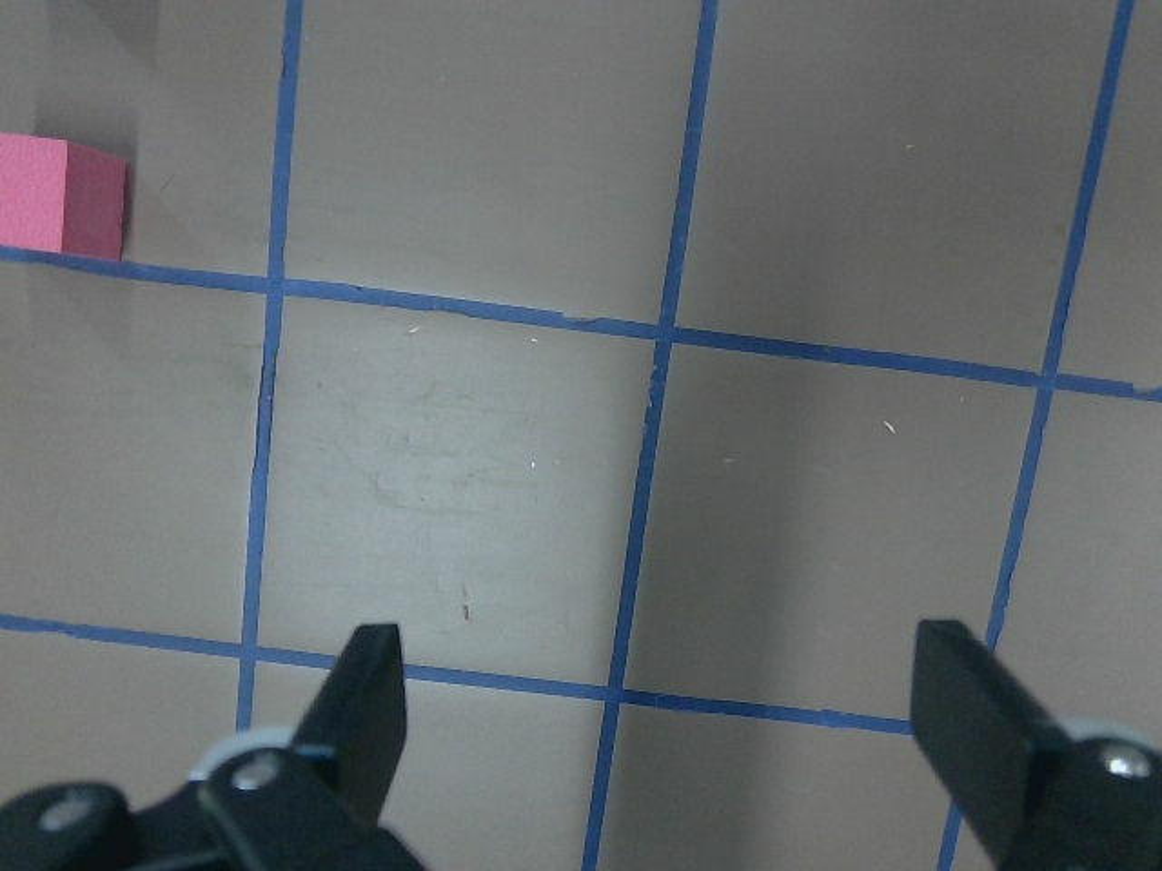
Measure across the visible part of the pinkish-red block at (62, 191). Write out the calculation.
Physical span ≈ 5.8 cm
Endpoints: (56, 252), (67, 142)
Span in pixels = √((67 - 56)² + (252 - 142)²) = 111 px
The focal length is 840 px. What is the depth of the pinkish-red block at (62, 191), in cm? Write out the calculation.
Distance = focal length × physical span / span in pixels = 840 × 5.8 / 111 = 43.9 cm
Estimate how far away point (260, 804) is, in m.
0.092
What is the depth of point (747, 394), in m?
0.525
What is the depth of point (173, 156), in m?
0.499
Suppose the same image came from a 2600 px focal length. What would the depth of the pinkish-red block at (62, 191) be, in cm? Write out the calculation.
Distance = focal length × physical span / span in pixels = 2600 × 5.8 / 111 = 135.9 cm
